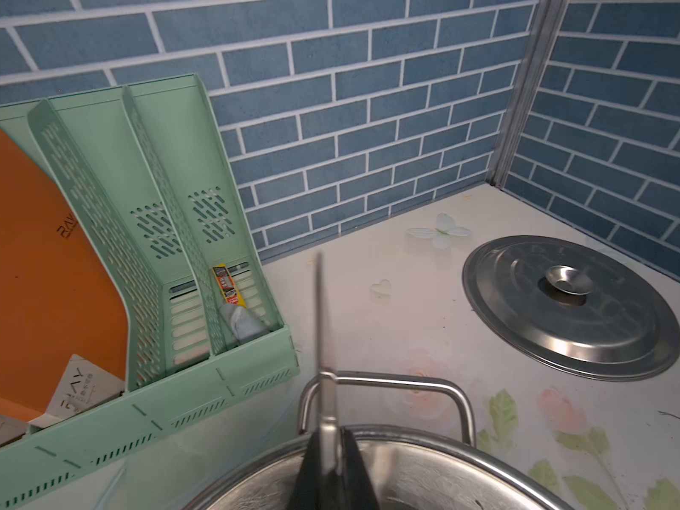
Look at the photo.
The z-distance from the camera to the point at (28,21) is 27.9 centimetres.
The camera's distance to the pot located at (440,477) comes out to 14.2 centimetres.
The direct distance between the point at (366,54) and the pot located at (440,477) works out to 48.0 centimetres.
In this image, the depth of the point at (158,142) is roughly 36.9 centimetres.
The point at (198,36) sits 34.0 centimetres from the camera.
